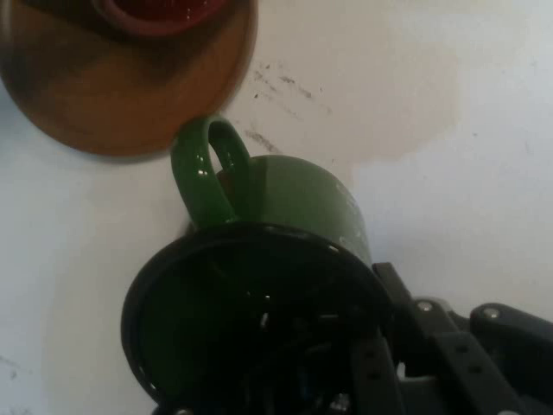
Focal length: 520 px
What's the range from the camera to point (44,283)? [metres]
0.298 metres
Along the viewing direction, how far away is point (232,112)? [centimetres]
26.5 centimetres
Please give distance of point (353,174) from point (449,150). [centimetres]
4.5 centimetres
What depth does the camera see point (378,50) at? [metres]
0.247 metres
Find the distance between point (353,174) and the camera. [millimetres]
254 millimetres
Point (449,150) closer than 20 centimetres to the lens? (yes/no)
no
